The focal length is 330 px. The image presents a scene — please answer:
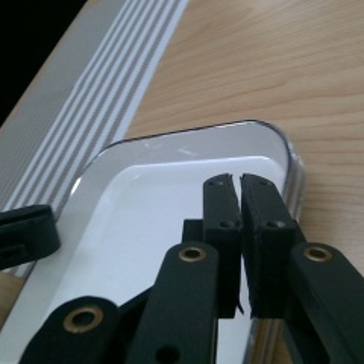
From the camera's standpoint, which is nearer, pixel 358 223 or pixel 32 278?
pixel 358 223

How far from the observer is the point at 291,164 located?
0.13 meters

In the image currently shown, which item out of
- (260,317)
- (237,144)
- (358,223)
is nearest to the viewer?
(260,317)

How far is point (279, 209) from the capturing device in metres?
0.08

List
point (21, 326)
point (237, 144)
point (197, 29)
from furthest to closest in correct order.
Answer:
point (197, 29) → point (21, 326) → point (237, 144)

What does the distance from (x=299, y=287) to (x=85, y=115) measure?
322mm

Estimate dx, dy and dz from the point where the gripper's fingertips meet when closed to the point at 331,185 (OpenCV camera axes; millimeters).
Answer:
(50, -5, 33)

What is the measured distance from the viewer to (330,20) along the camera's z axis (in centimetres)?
20.0

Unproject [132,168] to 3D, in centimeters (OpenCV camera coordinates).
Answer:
(-3.3, -0.9, 22.6)

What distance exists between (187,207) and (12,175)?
278mm

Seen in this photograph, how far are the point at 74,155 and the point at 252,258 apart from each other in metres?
0.27

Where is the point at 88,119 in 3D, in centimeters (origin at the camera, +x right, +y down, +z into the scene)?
(-9.3, -6.4, 34.2)

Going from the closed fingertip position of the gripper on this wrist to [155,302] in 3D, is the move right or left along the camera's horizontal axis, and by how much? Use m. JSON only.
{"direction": "left", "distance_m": 0.023}

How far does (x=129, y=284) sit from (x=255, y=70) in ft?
0.52

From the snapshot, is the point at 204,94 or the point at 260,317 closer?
the point at 260,317

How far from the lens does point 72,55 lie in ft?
1.63

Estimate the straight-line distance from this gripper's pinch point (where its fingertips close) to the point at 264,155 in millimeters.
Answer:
64

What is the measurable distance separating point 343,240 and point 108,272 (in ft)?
0.43

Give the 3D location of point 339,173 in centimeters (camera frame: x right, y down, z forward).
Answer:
(7.2, -0.4, 14.5)

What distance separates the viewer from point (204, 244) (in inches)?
2.88

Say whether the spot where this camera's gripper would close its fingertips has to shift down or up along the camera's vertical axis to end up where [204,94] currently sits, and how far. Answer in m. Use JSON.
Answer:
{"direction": "up", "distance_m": 0.071}

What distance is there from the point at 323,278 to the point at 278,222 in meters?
0.02

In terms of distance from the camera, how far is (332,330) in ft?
0.17

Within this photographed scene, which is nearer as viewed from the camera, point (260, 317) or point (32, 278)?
point (260, 317)

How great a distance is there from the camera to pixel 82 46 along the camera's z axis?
0.49 m

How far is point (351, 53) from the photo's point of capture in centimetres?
17.6

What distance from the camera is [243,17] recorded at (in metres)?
0.26
